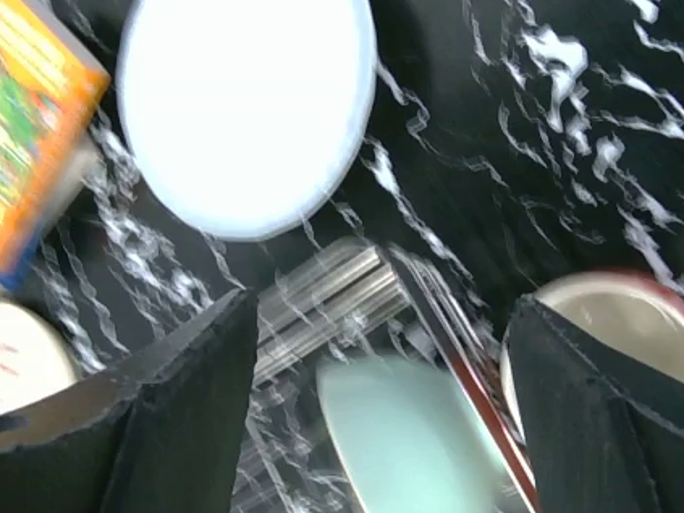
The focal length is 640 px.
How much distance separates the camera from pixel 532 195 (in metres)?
0.358

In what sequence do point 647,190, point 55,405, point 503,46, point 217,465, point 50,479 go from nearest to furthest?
point 50,479, point 55,405, point 217,465, point 647,190, point 503,46

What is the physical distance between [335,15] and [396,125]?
7.7 cm

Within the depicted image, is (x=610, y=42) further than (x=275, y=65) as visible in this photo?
No

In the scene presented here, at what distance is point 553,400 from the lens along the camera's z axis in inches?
4.36

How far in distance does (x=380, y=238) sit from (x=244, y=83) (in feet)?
0.472

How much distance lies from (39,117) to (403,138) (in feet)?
0.927

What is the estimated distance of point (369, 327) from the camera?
41.9 cm

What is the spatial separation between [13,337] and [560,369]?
0.594 meters

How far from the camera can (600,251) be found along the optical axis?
0.341 metres

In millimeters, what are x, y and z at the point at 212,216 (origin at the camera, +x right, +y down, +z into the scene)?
(-86, -27, 429)

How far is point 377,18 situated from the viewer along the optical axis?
401mm

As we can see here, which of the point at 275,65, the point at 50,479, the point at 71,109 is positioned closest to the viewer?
the point at 50,479

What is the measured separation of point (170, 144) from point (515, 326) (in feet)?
1.177

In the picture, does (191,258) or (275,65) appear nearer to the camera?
(275,65)

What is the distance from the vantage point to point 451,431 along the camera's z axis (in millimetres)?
282

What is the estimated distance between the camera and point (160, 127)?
0.454 metres

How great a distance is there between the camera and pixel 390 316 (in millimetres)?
410

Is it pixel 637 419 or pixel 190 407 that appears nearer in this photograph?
pixel 637 419

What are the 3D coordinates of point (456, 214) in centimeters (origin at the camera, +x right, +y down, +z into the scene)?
(7.0, -2.6, 38.3)

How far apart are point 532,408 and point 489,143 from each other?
26.6cm

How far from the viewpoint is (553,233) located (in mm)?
353

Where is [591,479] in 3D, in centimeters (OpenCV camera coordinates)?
(3.6, 3.3, 9.1)
